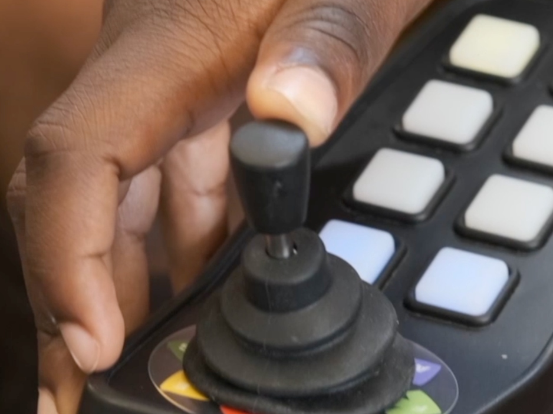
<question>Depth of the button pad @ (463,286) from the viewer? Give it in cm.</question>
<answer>42.1</answer>
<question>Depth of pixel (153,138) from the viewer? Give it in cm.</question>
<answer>42.3</answer>
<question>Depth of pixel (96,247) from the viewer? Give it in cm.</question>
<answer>41.9</answer>
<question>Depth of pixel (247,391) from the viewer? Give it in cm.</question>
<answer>38.6</answer>
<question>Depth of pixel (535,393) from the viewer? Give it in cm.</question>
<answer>40.3</answer>
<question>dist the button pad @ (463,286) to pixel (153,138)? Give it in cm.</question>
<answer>8.0</answer>
